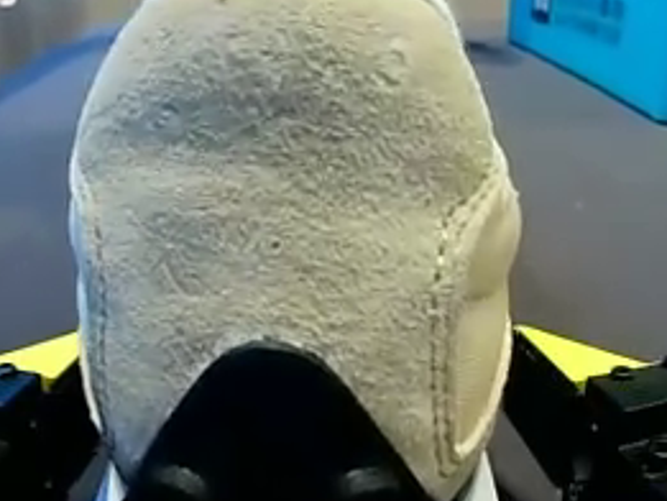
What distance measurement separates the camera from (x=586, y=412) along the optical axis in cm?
8.1

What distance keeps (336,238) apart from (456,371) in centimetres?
2.7

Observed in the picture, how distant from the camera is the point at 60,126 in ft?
1.189

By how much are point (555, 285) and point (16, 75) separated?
1.908 ft

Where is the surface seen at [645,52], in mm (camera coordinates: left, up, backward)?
(-272, 156, -384)

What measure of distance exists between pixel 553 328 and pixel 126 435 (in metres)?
0.161

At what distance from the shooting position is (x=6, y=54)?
167.7 cm

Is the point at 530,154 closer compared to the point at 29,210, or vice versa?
the point at 29,210

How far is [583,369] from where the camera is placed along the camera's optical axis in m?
0.090

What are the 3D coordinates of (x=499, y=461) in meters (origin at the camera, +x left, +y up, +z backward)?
(-0.045, -0.060, -0.137)

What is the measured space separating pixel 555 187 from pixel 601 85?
0.854ft

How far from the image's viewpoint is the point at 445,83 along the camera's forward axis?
5.4 centimetres

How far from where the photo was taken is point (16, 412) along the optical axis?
73 mm

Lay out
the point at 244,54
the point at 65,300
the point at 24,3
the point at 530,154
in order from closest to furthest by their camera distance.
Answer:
1. the point at 244,54
2. the point at 65,300
3. the point at 530,154
4. the point at 24,3

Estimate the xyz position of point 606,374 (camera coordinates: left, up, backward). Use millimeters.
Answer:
(-47, -24, -84)

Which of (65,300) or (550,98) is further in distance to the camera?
(550,98)

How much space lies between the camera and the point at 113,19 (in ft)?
5.771

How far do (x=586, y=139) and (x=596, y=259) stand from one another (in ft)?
0.539

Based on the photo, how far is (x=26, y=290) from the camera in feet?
0.642

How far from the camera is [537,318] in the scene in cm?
19.0

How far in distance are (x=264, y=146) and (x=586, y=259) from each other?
210mm

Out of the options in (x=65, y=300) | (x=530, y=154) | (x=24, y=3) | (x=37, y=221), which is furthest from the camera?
(x=24, y=3)

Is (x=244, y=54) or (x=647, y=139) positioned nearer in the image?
(x=244, y=54)
